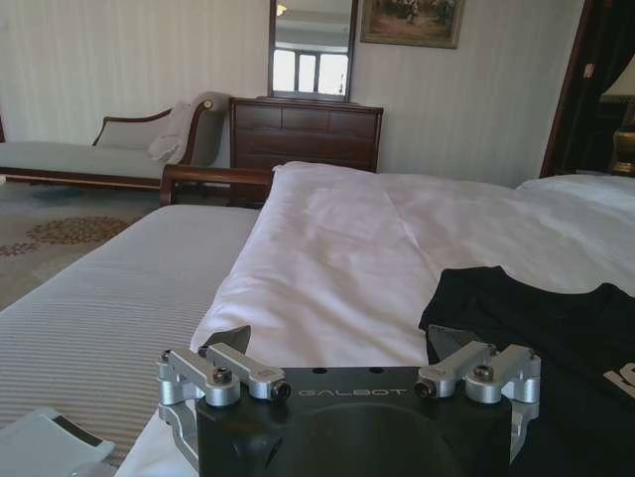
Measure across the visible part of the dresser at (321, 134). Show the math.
Real size ≈ 110.8 cm
Edge pixels: (231, 133), (379, 135)
Apparent size = √((379 - 231)² + (135 - 133)²) = 148 px
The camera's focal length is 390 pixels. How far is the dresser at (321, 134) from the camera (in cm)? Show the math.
Depth = focal length · real size / apparent size = 390 · 110.8 / 148 = 292.0 cm
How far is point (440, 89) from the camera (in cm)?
326.1
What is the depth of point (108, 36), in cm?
311.3
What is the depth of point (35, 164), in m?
2.745
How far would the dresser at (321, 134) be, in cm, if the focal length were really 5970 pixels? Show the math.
Depth = focal length · real size / apparent size = 5970 · 110.8 / 148 = 4469.4 cm
